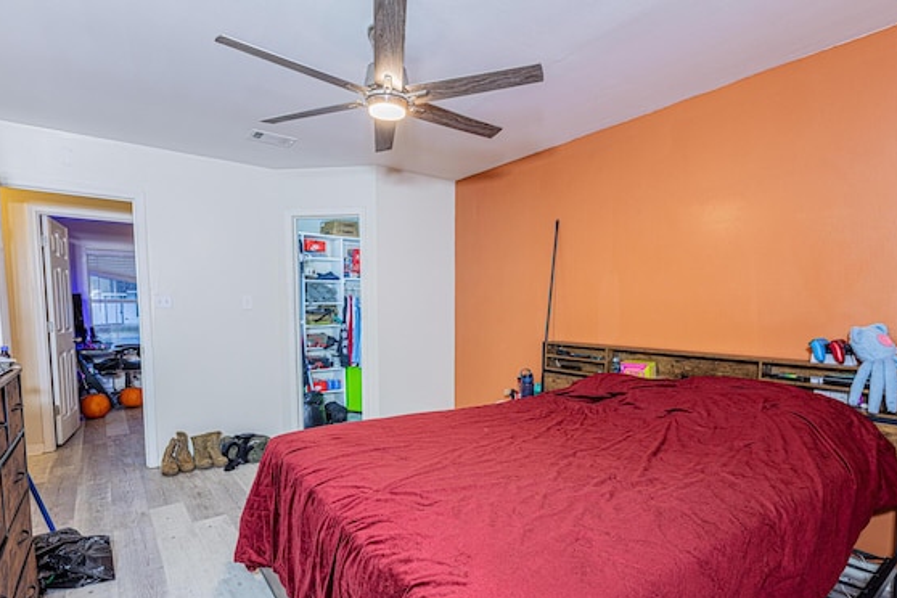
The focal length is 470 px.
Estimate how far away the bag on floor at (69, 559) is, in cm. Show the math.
Endpoints: (35, 558), (113, 558)
Physical size ≈ 36.2 cm
Size in the image = 113 - 35 = 78 px
Depth = focal length * physical size / size in the image = 470 * 36.2 / 78 = 218.1 cm
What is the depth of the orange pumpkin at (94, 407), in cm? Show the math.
Endpoints: (80, 406), (111, 406)
Physical size ≈ 33.3 cm
Size in the image = 111 - 80 = 31 px
Depth = focal length * physical size / size in the image = 470 * 33.3 / 31 = 504.9 cm
